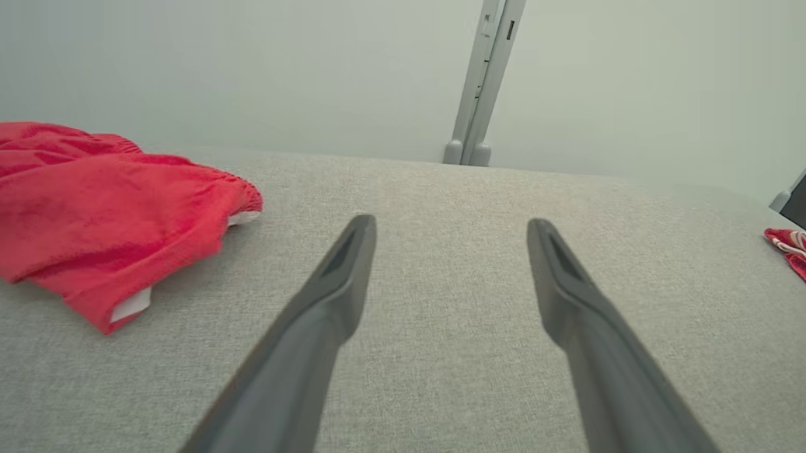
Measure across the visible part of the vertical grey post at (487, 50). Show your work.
Real size ≈ 8.0 cm
Opposite edges: (472, 47), (509, 56)
Size in pixels = √((509 − 472)² + (56 − 47)²) = 38 px
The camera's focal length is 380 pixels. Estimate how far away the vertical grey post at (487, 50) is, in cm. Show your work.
Distance = focal length × real size ÷ size in pixels = 380 × 8.0 ÷ 38 = 80.0 cm
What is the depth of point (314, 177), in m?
0.392
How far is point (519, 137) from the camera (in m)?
0.890
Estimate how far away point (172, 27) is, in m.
0.614
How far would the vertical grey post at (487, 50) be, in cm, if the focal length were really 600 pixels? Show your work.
Distance = focal length × real size ÷ size in pixels = 600 × 8.0 ÷ 38 = 126.3 cm
